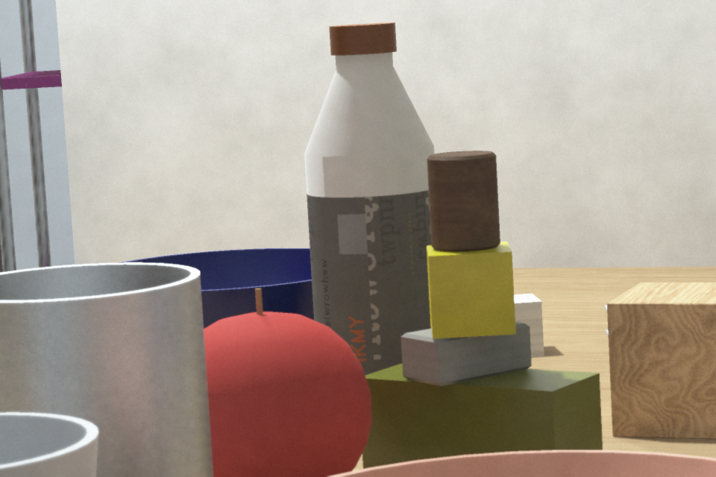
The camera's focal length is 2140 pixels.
Question: Tell me which of the point at [74, 359] and the block at pixel [482, 415] is more distant from the lens.
Answer: Of the point at [74, 359] and the block at pixel [482, 415], the one sitting further away is the block at pixel [482, 415].

Question: Please report the distance between the lens and the bottle at pixel [368, 200].
Answer: In this image, the depth of the bottle at pixel [368, 200] is roughly 94.6 cm.

Question: How far does the camera sit from the point at [230, 308]?
Answer: In this image, the depth of the point at [230, 308] is roughly 101.6 cm.

Question: closer to camera: the point at [591, 419] or the point at [308, 262]?
Answer: Between the point at [591, 419] and the point at [308, 262], the one that comes first in depth is the point at [591, 419].

